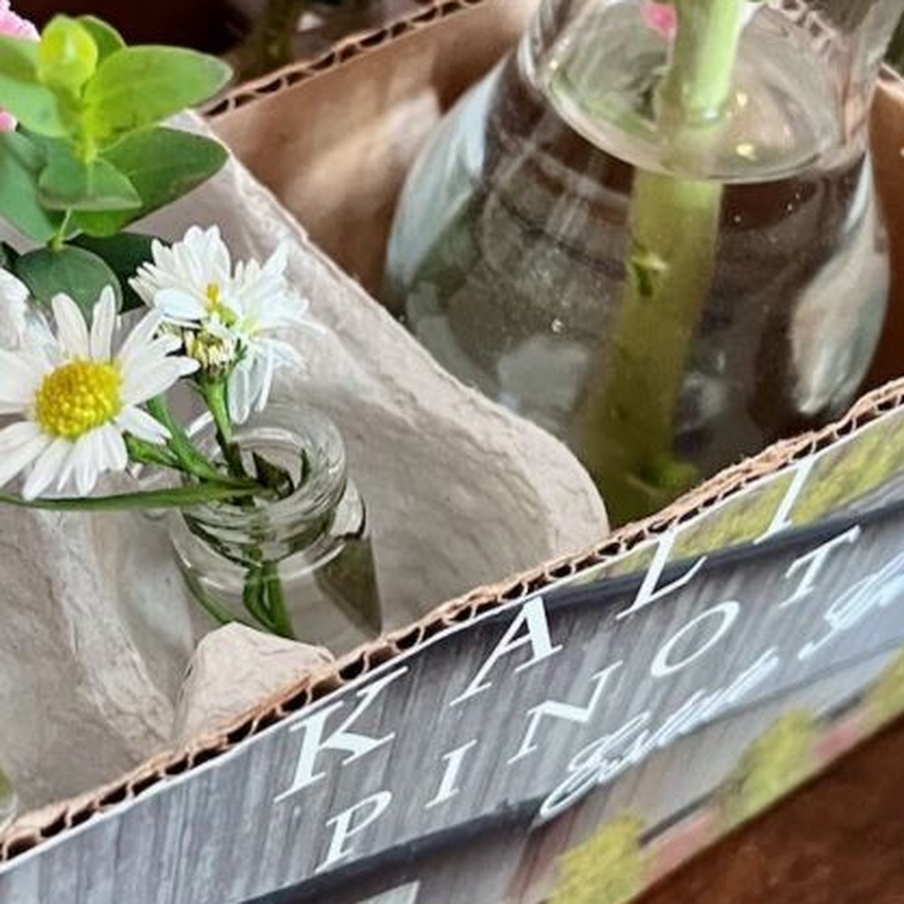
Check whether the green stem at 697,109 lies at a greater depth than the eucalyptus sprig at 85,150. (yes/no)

yes

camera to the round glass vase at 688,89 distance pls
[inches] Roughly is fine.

18in

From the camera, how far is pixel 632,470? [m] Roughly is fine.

0.50m

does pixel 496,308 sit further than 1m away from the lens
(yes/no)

no

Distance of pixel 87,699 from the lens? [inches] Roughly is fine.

18in

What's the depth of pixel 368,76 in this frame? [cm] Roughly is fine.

53cm

